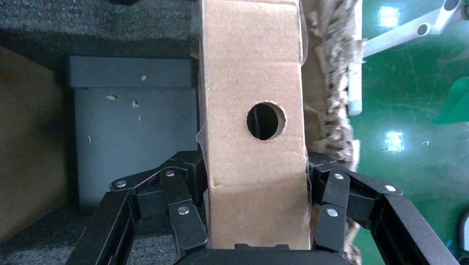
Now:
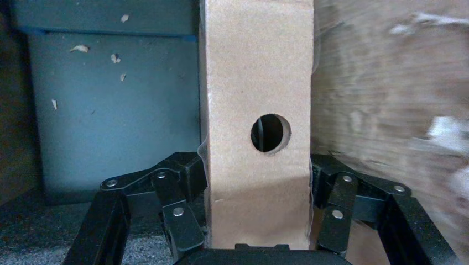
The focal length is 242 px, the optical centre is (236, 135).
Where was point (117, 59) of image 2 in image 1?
[136, 104]
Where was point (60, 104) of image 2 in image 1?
[93, 138]
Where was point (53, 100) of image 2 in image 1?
[89, 136]
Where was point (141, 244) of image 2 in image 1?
[153, 241]
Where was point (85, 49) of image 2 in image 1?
[113, 98]
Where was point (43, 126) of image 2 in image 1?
[81, 154]
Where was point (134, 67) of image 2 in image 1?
[149, 110]
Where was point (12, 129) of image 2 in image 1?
[60, 157]
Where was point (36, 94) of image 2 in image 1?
[77, 131]
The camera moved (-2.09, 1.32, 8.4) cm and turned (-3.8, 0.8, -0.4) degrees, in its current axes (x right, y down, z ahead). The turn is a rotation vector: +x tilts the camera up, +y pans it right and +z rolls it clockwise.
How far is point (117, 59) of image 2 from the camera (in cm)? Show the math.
Match in image 1: (136, 104)
Lens distortion: small
Without the rotation = (136, 104) rotated by (3.8, -0.8, 0.4) degrees = (131, 87)
Shift in y = 87 − 59 = 28 px
Pixels from centre = 87 − 135 = -48 px
Depth = (focal length × move down − pixels from centre × move ahead) ÷ shift = (242 × 1.32 − (-48) × 8.4) ÷ 28 = (319.44 − (-403.2)) ÷ 28 = 722.64 ÷ 28 = 25.8 cm
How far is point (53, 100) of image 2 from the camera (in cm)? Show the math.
Match in image 1: (89, 136)
Lens distortion: small
Without the rotation = (89, 136) rotated by (3.8, -0.8, 0.4) degrees = (84, 119)
Shift in x = 84 − 53 = 31 px
Pixels from centre = 84 − 236 = -152 px
Depth = (focal length × move right − pixels from centre × move ahead) ÷ shift = (242 × (-2.09) − (-152) × 8.4) ÷ 31 = (-505.78 − (-1276.8)) ÷ 31 = 771.02 ÷ 31 = 24.9 cm
